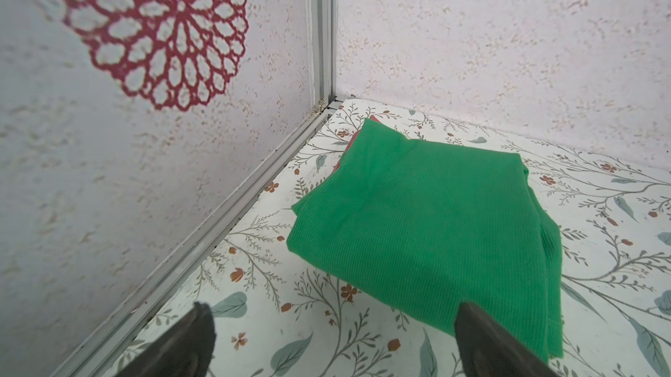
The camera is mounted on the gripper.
Query: Left or right: where is the ribbed green cloth at x=428, y=223 relative to the jaws?
Result: right
Query: If the end effector travels 20 cm straight along where it's pointed, does it stop short of the ribbed green cloth at x=428, y=223? Reply YES or NO.
Result: NO
